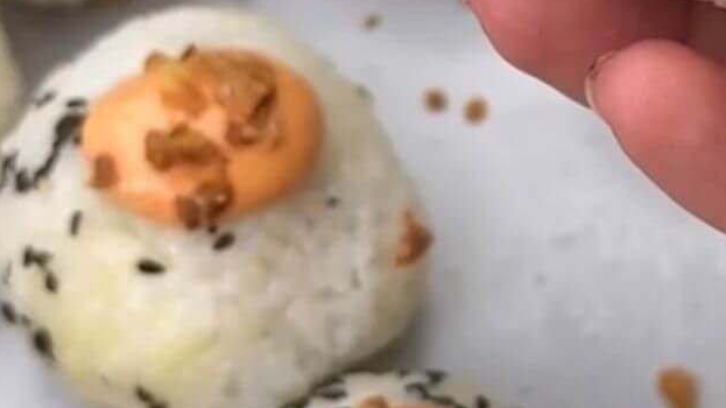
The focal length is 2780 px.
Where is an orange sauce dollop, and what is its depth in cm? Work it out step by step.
Location: (202, 135)
Edge pixels: (85, 156), (321, 117)
Span in pixels = √((321 - 85)² + (156 - 117)²) = 239 px
Actual span ≈ 2.7 cm
Depth = focal length · actual span / span in pixels = 2780 · 2.7 / 239 = 31.4 cm
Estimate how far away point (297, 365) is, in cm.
32.9
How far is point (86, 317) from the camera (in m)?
0.324
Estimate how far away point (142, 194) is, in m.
0.316
